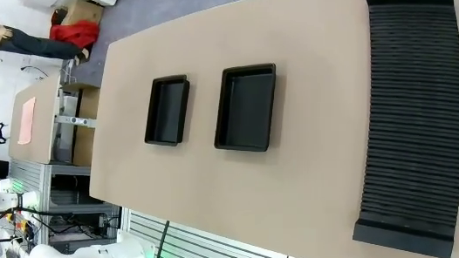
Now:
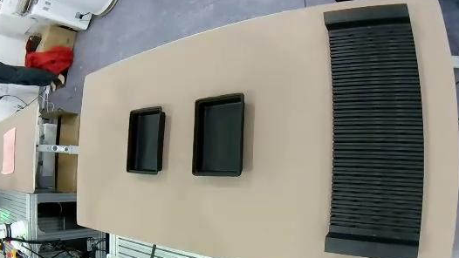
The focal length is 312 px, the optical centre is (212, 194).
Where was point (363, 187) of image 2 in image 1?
[398, 172]
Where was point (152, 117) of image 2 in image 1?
[175, 86]
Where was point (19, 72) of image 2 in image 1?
[43, 44]
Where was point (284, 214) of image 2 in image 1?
[311, 196]
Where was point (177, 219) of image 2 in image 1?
[194, 194]
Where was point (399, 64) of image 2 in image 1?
[441, 46]
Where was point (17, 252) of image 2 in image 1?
[27, 223]
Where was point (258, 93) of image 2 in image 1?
[291, 65]
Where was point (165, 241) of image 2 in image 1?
[179, 220]
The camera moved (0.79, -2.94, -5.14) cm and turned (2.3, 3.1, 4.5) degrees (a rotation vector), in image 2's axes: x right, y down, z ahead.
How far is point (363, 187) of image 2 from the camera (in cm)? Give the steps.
Match in image 1: (398, 172)
Lens distortion: too large to triangulate
Depth by eye ≈ 53.1 cm
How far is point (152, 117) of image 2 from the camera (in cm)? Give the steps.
Match in image 1: (175, 86)
Lens distortion: too large to triangulate
Depth by eye ≈ 88.4 cm
